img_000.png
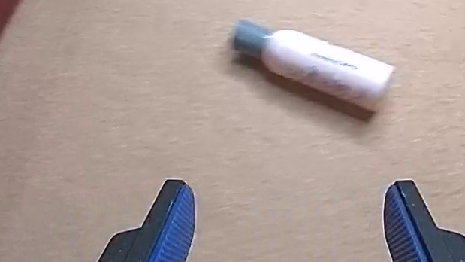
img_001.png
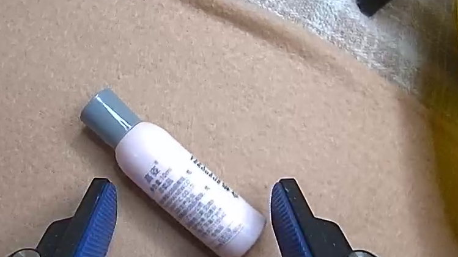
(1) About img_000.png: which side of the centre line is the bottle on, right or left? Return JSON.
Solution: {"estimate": "right"}
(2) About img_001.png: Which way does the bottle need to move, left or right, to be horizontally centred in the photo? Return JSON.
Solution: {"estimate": "right"}
